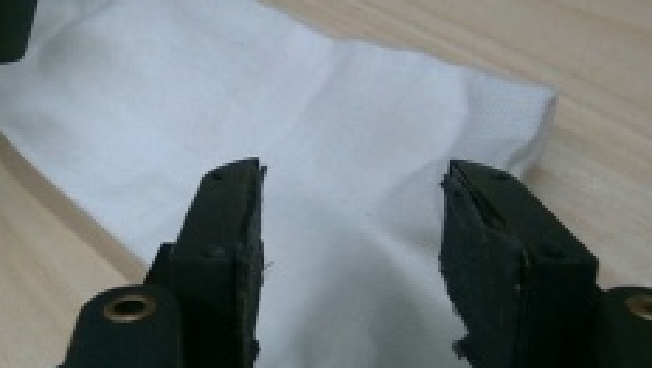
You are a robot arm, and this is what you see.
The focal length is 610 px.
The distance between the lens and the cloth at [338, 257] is 12.1 centimeters.
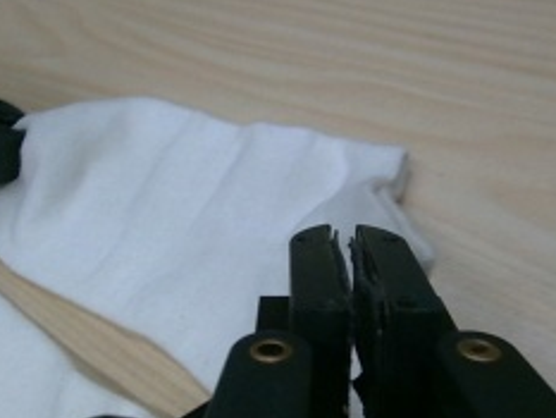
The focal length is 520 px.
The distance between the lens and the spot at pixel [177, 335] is 13.5 centimeters.
